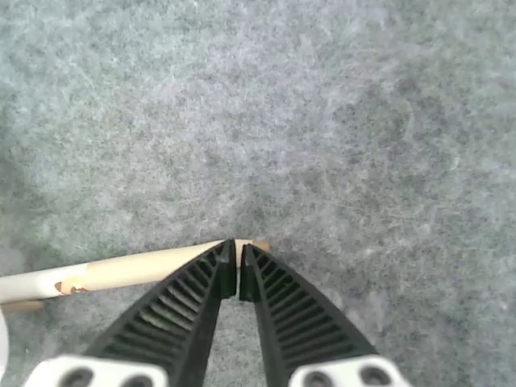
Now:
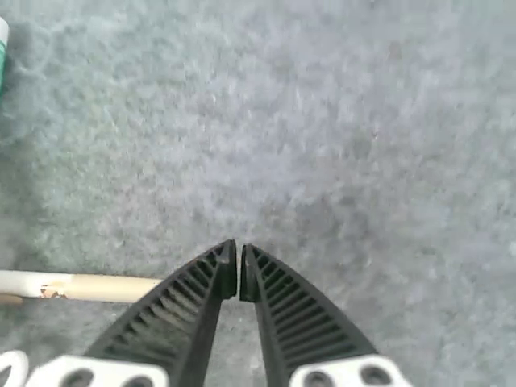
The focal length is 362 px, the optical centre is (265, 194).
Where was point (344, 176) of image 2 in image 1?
[392, 56]
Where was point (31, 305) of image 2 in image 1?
[56, 304]
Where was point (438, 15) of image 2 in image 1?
out of view
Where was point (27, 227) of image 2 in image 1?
[27, 222]
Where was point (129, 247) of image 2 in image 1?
[143, 216]
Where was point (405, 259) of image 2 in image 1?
[502, 146]
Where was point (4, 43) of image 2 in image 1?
out of view
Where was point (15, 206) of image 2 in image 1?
[11, 201]
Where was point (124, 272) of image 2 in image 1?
[146, 247]
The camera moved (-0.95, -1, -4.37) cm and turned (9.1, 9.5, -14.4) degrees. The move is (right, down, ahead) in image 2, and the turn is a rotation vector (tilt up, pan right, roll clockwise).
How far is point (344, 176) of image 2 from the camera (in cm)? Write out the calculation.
Match in image 1: (392, 56)
Lens distortion: small
Corrected for the turn = (392, 56) rotated by (-9.1, -9.5, 14.4) degrees = (345, 148)
Shift in y = 148 - 176 = -28 px
Pixels from centre = 148 - 194 = -46 px
Depth = (focal length × move down - pixels from centre × move ahead) / shift = (362 × (-1) - (-46) × (-4.37)) / (-28) = (-362 - 201.02) / (-28) = -563.02 / (-28) = 20.1 cm
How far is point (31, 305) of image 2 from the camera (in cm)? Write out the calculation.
Match in image 1: (56, 304)
Lens distortion: small
Corrected for the turn = (56, 304) rotated by (-9.1, -9.5, 14.4) degrees = (-83, 313)
Shift in x = -83 - 31 = -114 px
Pixels from centre = -83 - 265 = -348 px
Depth = (focal length × move right - pixels from centre × move ahead) / shift = (362 × (-0.95) - (-348) × (-4.37)) / (-114) = (-343.9 - 1520.76) / (-114) = -1864.66 / (-114) = 16.4 cm
